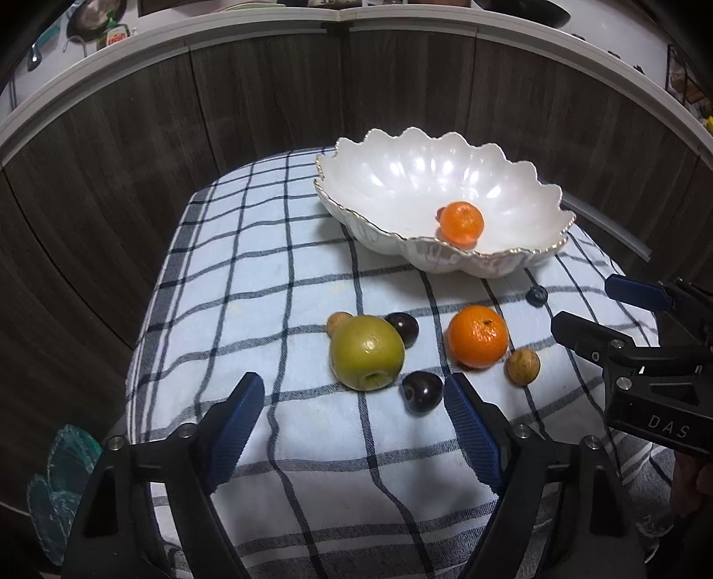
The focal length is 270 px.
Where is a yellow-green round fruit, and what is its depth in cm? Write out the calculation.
Location: (365, 346)
Edges: (329, 352), (404, 352)
Span in the image = 404 - 329 = 75 px
Physical span ≈ 4.6 cm
Depth = focal length · physical span / span in the image = 270 · 4.6 / 75 = 16.6 cm
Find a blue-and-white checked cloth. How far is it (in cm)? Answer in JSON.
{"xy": [342, 485], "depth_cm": 13.8}
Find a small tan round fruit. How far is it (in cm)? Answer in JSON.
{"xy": [523, 364], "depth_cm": 16.3}
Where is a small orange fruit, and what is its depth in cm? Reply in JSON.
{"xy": [476, 334], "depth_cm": 16.8}
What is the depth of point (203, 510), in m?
0.04
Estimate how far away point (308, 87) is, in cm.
54.1
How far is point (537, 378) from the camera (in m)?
0.17
